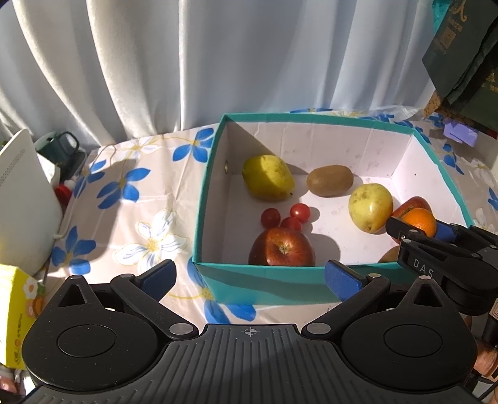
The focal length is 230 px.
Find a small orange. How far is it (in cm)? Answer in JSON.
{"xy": [419, 218], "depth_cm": 17.9}
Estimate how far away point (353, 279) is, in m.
0.097
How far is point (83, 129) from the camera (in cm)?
39.2
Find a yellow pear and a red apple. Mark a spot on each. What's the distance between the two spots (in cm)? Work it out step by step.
Yellow pear: pixel (267, 176), depth ~ 29.3 cm
Red apple: pixel (279, 246), depth ~ 22.3 cm
Offset across the image ~ 7.7 cm
Depth offset = 29.3 - 22.3 = 7.0 cm
Distance = sqrt(offset across the image**2 + depth offset**2) = sqrt(7.7**2 + 7.0**2) = 10.4 cm
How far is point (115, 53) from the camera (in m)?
0.279
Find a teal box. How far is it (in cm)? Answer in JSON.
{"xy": [389, 154], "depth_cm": 31.7}
